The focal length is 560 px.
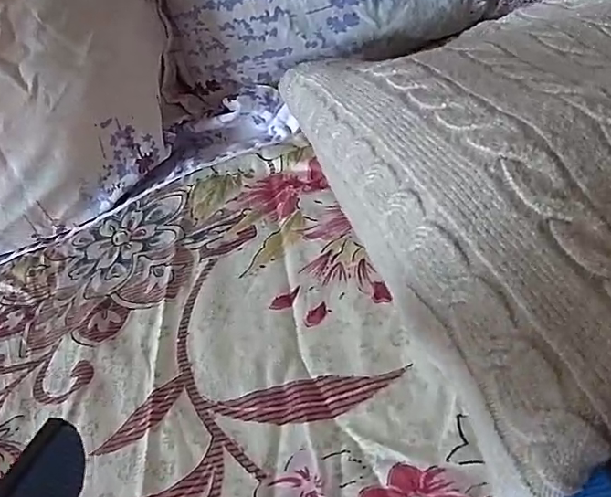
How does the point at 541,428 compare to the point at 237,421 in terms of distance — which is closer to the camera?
the point at 541,428

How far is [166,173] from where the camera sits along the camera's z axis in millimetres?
294

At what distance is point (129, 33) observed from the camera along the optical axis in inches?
9.93

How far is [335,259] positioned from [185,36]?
168 millimetres

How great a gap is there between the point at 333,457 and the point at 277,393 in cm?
3.1

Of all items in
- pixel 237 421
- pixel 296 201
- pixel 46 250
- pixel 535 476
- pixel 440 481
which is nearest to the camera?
pixel 535 476

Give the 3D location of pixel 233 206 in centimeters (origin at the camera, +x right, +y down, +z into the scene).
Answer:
(-3.3, -2.0, 25.7)

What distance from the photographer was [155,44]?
26.8 cm

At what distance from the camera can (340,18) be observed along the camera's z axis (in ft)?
0.911

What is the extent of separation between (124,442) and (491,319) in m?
0.128

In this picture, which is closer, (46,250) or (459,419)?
(459,419)

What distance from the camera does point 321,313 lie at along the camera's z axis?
187 millimetres

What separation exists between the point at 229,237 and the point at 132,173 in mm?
78

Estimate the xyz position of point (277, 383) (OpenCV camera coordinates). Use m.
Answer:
(-0.009, 0.042, 0.170)

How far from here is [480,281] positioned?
11.0 cm

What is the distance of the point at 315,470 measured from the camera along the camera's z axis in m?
0.143

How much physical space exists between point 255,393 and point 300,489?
3.8 centimetres

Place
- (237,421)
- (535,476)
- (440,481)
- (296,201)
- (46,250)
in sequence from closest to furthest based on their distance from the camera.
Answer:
(535,476) → (440,481) → (237,421) → (296,201) → (46,250)

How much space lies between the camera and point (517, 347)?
0.096 m

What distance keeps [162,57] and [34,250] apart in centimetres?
12.8

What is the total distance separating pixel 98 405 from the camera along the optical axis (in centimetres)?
18.9

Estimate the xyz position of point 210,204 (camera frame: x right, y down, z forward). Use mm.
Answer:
(-45, -21, 264)
